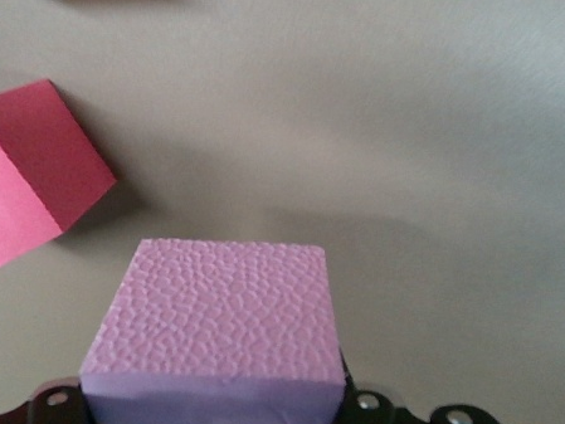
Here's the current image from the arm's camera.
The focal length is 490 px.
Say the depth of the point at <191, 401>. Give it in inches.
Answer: 4.5
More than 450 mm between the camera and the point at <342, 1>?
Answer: Nope
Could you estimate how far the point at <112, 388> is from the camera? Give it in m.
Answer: 0.113
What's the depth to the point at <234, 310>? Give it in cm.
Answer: 13.1
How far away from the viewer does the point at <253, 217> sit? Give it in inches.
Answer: 9.7
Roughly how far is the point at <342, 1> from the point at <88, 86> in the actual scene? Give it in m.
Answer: 0.122
